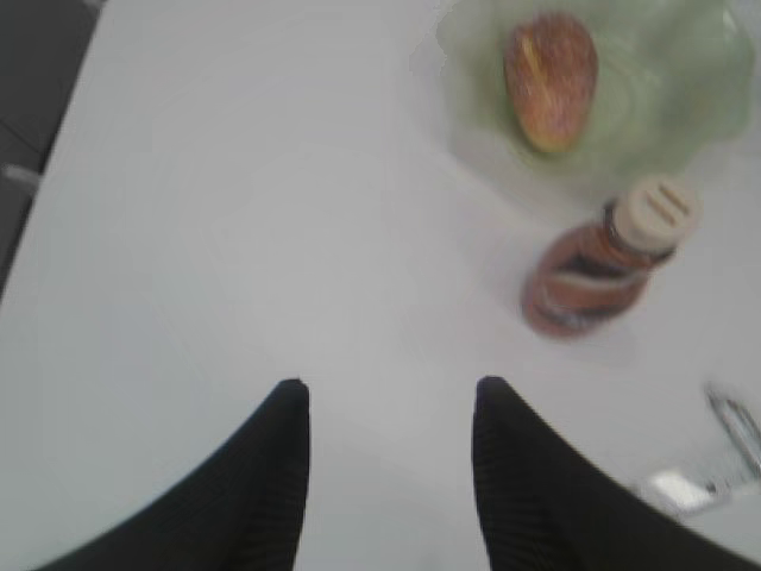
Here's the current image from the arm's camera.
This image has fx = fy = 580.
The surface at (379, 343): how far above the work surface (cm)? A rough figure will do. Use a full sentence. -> Relative to the work surface, the height of the surface at (379, 343) is 0 centimetres.
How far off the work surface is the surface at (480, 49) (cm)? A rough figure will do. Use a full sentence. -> Relative to the work surface, the height of the surface at (480, 49) is 3 centimetres.
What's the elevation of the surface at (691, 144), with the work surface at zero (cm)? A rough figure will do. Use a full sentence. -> The surface at (691, 144) is 3 centimetres above the work surface.
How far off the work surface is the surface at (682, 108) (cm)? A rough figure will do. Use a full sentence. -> Relative to the work surface, the height of the surface at (682, 108) is 2 centimetres.
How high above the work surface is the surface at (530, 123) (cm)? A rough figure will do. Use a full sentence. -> The surface at (530, 123) is 3 centimetres above the work surface.
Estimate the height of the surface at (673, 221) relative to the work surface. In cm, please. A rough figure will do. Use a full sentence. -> Relative to the work surface, the height of the surface at (673, 221) is 16 centimetres.
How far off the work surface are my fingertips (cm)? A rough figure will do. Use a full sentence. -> The tool tip's height over the work surface is 26 centimetres.
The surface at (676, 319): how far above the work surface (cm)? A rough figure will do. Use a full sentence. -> Relative to the work surface, the height of the surface at (676, 319) is 0 centimetres.
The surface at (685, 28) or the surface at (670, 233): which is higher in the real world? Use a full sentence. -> The one that's higher is the surface at (670, 233).
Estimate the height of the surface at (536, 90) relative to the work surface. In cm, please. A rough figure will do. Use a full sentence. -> The surface at (536, 90) is 5 centimetres above the work surface.
